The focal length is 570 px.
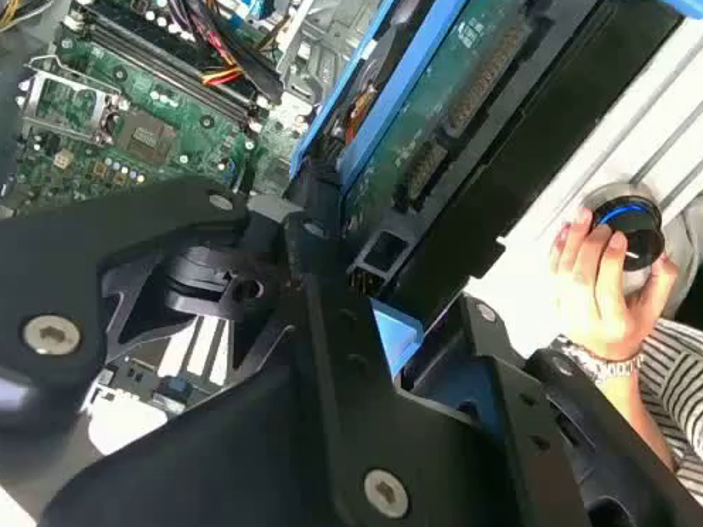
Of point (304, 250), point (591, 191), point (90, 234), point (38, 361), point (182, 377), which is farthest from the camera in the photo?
point (591, 191)

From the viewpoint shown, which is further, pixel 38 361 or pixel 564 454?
pixel 564 454

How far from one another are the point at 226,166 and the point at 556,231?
306 mm

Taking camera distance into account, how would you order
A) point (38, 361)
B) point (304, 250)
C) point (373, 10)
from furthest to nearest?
point (373, 10)
point (304, 250)
point (38, 361)

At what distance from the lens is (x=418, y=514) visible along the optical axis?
63 mm

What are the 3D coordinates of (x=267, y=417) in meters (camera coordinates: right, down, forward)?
(-0.011, 0.020, 0.073)

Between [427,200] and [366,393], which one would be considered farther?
[427,200]

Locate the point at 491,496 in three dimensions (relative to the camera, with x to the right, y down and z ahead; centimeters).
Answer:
(1.9, 3.2, 7.8)

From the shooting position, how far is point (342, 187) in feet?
0.50

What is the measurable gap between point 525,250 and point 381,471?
19.67 inches

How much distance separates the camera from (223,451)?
0.07 m

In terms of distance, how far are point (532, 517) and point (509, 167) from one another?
0.07m

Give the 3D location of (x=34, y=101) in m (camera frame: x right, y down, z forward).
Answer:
(-0.241, -0.124, 0.414)

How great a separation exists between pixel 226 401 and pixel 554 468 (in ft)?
0.15

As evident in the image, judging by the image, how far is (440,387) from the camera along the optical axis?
0.12 metres

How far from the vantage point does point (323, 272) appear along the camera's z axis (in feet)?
0.36

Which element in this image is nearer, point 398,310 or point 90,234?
point 90,234

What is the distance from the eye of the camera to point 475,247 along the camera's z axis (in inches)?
4.95

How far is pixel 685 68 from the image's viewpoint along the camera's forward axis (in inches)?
17.64

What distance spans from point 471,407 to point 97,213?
0.07 meters

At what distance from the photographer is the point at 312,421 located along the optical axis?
0.231ft

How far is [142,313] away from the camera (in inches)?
4.19

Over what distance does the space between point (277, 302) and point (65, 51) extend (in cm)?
40.6
